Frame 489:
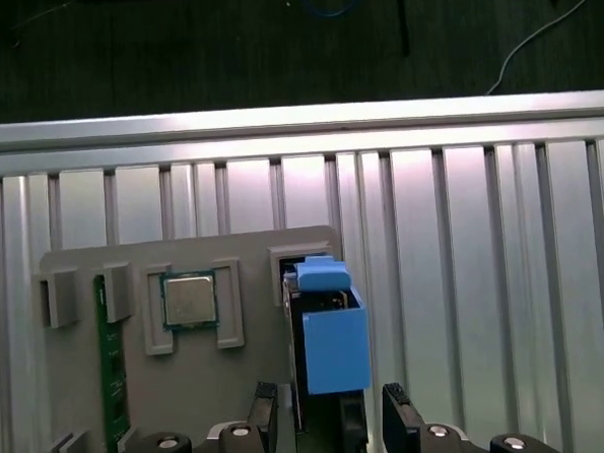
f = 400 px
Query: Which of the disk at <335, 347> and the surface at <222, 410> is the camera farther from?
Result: The surface at <222, 410>.
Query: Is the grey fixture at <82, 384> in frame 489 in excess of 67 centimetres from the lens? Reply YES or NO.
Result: NO.
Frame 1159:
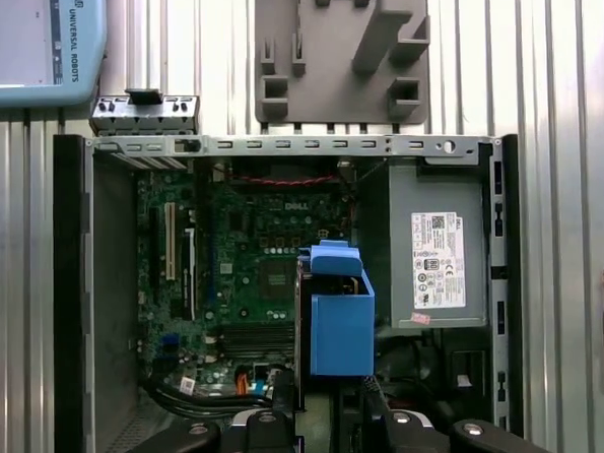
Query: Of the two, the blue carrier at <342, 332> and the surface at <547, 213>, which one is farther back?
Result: The surface at <547, 213>.
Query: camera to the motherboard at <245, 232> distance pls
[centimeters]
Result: Approximately 45.8 centimetres.
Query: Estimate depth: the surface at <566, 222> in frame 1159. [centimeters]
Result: Approximately 49.3 centimetres.
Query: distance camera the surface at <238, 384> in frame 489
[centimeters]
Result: Approximately 27.6 centimetres.
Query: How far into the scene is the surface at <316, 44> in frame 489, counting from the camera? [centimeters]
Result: Approximately 111.1 centimetres.
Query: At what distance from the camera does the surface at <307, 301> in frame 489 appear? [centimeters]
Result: Approximately 13.3 centimetres.
